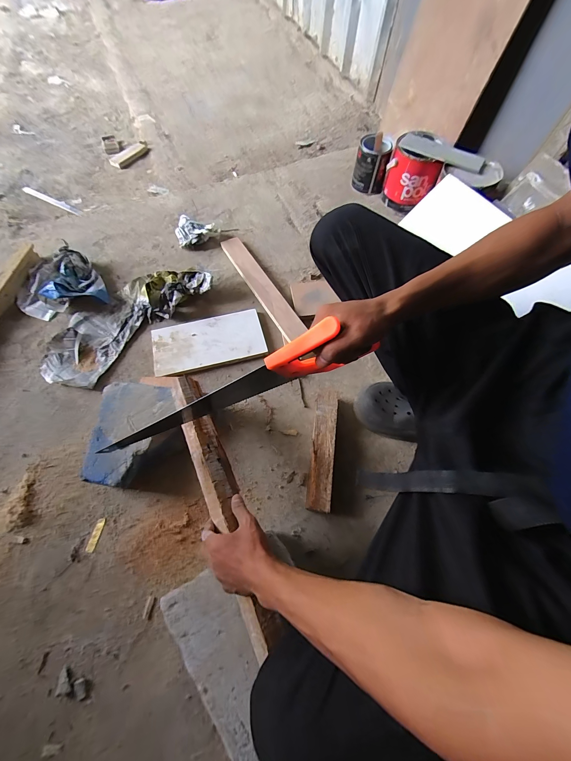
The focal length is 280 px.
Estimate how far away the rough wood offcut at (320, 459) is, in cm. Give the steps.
Endpoints: (327, 389), (318, 513)
Real size ≈ 25.9 cm
Apparent size = √((327 - 318)² + (513 - 389)²) = 124 px
Distance = focal length · real size / apparent size = 280 · 25.9 / 124 = 58.5 cm
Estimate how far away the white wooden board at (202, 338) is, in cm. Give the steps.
Endpoints: (152, 356), (263, 333)
Real size ≈ 28.4 cm
Apparent size = √((263 - 152)² + (356 - 333)²) = 113 px
Distance = focal length · real size / apparent size = 280 · 28.4 / 113 = 70.4 cm
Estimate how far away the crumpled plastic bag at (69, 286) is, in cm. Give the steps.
Endpoints: (16, 305), (102, 278)
Real size ≈ 23.9 cm
Apparent size = √((102 - 16)² + (305 - 278)²) = 90 px
Distance = focal length · real size / apparent size = 280 · 23.9 / 90 = 74.4 cm
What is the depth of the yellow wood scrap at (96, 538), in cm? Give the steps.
Endpoints: (103, 517), (88, 554)
Real size ≈ 7.5 cm
Apparent size = √((103 - 88)² + (554 - 517)²) = 40 px
Distance = focal length · real size / apparent size = 280 · 7.5 / 40 = 52.5 cm
